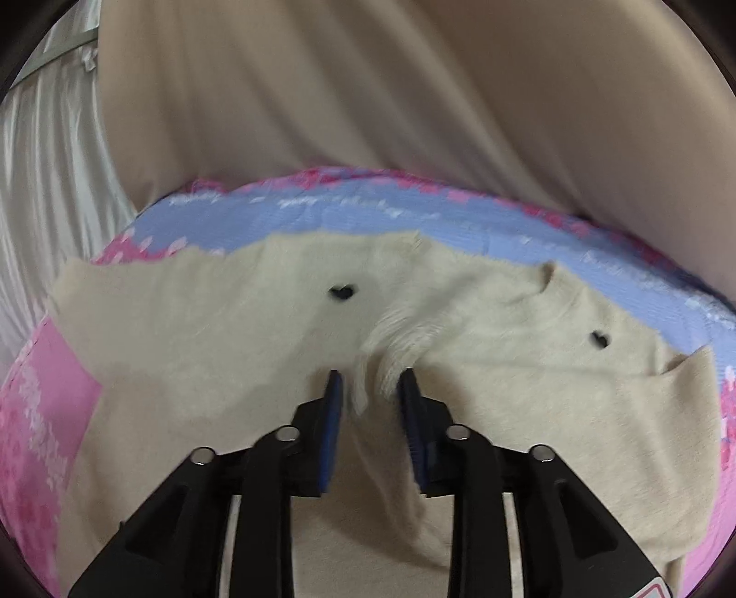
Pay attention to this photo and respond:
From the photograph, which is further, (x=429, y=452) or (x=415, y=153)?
(x=415, y=153)

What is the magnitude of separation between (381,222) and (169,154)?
45.6cm

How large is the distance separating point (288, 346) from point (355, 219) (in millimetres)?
170

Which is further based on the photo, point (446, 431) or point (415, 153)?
point (415, 153)

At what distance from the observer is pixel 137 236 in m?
0.357

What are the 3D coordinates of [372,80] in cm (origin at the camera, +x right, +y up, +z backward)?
(0.4, 28.8, -27.3)

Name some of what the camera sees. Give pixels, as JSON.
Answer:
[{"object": "folded-in sleeve cuff", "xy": [396, 353]}]

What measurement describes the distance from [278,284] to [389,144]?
281mm

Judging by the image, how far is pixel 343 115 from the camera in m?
0.344

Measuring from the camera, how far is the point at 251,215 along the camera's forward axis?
1.083 ft

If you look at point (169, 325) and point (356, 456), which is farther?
point (169, 325)

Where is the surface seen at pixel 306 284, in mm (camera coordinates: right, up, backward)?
(-52, 21, -231)

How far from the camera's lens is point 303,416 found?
0.287 feet

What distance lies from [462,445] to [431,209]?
0.321 metres

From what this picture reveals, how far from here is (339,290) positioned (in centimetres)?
22.9

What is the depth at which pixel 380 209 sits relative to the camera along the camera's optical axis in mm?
320

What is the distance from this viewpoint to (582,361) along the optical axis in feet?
0.557

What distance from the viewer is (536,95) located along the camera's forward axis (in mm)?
195
